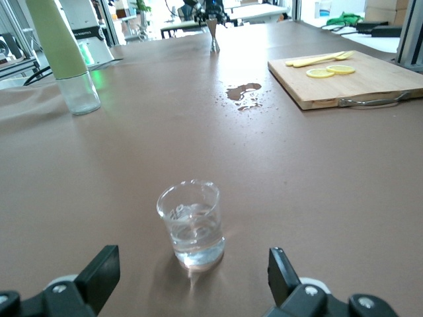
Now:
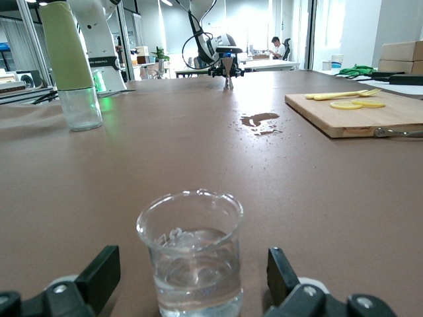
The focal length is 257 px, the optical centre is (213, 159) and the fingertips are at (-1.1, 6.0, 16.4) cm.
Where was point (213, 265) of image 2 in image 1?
[205, 225]
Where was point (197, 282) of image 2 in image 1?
[196, 236]
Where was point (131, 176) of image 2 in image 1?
[137, 160]
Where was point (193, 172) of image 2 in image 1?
[187, 152]
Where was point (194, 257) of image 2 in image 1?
[192, 222]
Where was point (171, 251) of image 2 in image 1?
[177, 221]
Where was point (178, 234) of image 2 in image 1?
[181, 208]
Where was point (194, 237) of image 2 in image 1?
[191, 209]
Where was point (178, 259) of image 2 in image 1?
[183, 224]
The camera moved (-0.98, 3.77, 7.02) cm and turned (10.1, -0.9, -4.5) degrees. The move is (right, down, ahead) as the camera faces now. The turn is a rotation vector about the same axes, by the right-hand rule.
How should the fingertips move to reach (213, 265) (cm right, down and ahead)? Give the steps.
Match in image 1: (205, 225)
Lens distortion: small, but the parallax is too slight for a reliable depth
Depth by eye ≈ 15.5 cm
Right of the camera = (x - centre x) * depth / focal length = (213 - 213) * 15.5 / 257 = 0.0 cm
Down from the camera = (y - centre y) * depth / focal length = (265 - 159) * 15.5 / 257 = 6.4 cm
From the fingertips = (right, down, depth) - fingertips = (0.0, 6.4, 15.5) - (-1.1, 6.0, 16.4) = (1.1, 0.4, -0.9) cm
Between the fingers? yes
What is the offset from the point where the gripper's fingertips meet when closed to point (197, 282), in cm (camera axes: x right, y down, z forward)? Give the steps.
Match in image 1: (196, 236)
Lens distortion: small
Corrected for the turn = (196, 236) rotated by (-10.1, 0.9, 4.5) degrees = (191, 287)
Parallax in x = 191 - 197 = -6 px, too small to triangulate
Depth by eye ≈ 14.4 cm
Right of the camera = (x - centre x) * depth / focal length = (197 - 213) * 14.4 / 257 = -0.9 cm
Down from the camera = (y - centre y) * depth / focal length = (282 - 159) * 14.4 / 257 = 6.9 cm
From the fingertips = (right, down, depth) - fingertips = (-0.9, 6.9, 14.4) - (-1.1, 6.0, 16.4) = (0.2, 0.9, -2.0) cm
Between the fingers? yes
